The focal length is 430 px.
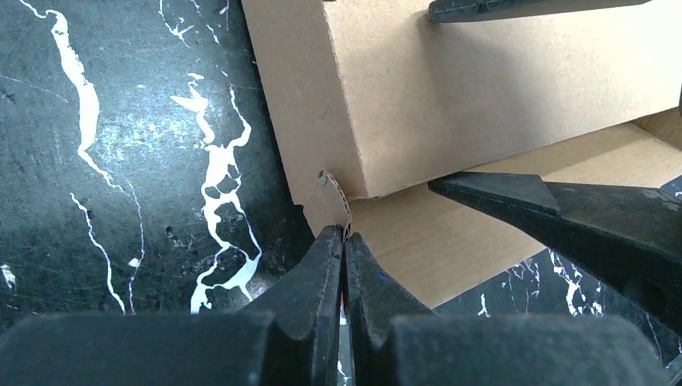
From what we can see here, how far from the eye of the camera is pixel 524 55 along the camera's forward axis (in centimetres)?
16.6

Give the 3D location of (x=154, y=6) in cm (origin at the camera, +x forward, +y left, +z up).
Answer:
(16.5, 7.1, 7.2)

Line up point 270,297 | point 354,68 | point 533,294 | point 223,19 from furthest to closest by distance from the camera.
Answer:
point 533,294 > point 223,19 > point 354,68 > point 270,297

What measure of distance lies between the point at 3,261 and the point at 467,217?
6.97 inches

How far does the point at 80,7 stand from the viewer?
15.3 centimetres

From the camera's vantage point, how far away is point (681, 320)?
3.47 inches

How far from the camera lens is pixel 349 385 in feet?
0.660

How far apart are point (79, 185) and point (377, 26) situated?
116mm

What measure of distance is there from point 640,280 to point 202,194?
0.478 ft

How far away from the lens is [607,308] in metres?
0.303

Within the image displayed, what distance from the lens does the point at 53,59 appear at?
0.149 metres

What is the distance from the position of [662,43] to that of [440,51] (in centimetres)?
14.6

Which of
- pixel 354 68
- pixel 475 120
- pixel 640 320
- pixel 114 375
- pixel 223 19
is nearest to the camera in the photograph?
pixel 114 375

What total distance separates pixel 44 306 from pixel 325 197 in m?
0.102

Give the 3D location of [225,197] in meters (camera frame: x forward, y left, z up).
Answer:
(0.177, 0.047, -0.002)

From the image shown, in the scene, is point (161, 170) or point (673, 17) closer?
point (161, 170)

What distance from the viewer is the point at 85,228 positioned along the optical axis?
15.3 cm

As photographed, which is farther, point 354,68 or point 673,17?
point 673,17

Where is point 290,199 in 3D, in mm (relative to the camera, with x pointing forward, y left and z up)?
(190, 22, -3)

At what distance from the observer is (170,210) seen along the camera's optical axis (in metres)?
0.166

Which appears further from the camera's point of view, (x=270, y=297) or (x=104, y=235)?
(x=104, y=235)

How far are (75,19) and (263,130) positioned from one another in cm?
7.7

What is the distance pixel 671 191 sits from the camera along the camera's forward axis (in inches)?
14.01
